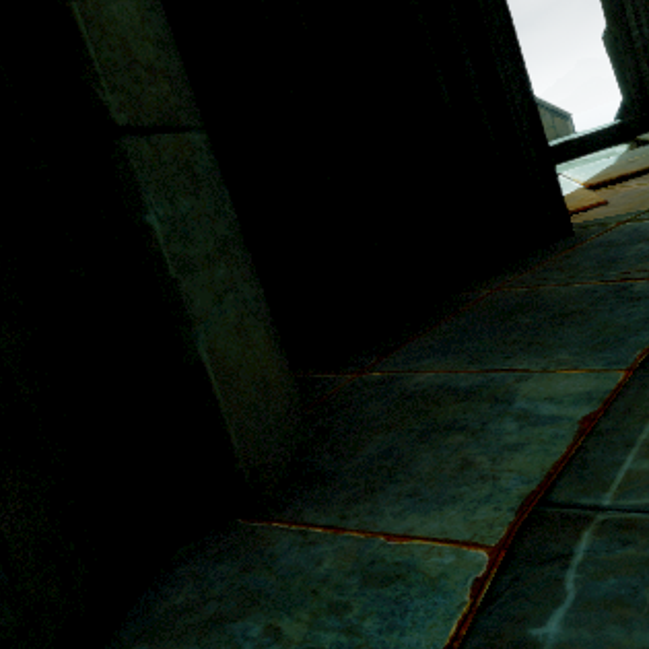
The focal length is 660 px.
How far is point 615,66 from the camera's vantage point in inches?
327

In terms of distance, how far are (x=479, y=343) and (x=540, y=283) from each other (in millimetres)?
622

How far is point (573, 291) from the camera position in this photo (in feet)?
7.86

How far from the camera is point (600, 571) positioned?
1012 mm

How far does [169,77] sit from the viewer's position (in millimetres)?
1669

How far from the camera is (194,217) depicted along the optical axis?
63.3 inches

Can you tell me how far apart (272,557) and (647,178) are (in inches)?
154

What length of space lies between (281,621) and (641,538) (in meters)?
0.59

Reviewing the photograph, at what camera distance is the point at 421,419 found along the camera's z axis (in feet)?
5.77

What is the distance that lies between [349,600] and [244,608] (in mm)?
205

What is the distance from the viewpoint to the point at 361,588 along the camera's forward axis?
1.17m

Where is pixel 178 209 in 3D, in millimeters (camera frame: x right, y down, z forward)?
(-350, -281, 1534)

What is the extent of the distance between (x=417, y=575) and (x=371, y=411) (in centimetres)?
81

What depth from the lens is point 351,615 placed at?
1108 millimetres

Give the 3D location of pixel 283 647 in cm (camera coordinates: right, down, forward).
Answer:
(-7, 50, 109)

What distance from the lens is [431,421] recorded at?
173 cm

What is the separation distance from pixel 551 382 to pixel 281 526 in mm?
769

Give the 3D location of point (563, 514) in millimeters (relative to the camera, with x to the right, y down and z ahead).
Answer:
(407, 316, 1173)
